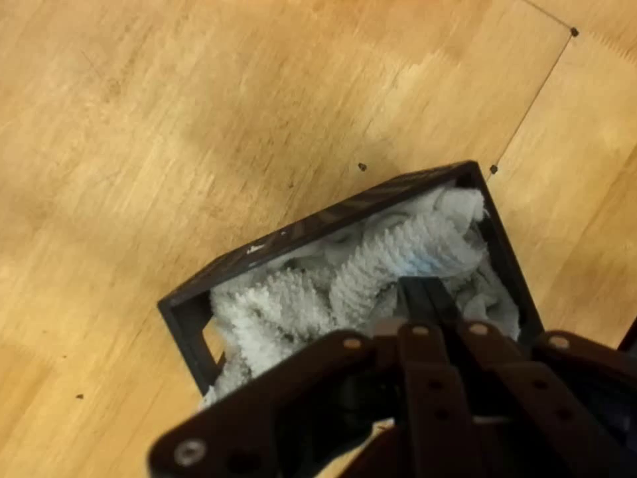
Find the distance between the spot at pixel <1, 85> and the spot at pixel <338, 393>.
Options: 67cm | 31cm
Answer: 31cm
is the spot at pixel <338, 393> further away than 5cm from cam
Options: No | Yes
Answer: Yes
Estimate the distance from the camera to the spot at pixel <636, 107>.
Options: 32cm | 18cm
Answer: 32cm
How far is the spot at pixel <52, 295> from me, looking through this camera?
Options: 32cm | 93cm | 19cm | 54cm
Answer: 32cm
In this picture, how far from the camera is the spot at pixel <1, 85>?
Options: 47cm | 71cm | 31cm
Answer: 31cm
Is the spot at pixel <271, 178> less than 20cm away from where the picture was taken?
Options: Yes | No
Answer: No
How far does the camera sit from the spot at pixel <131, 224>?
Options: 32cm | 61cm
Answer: 32cm
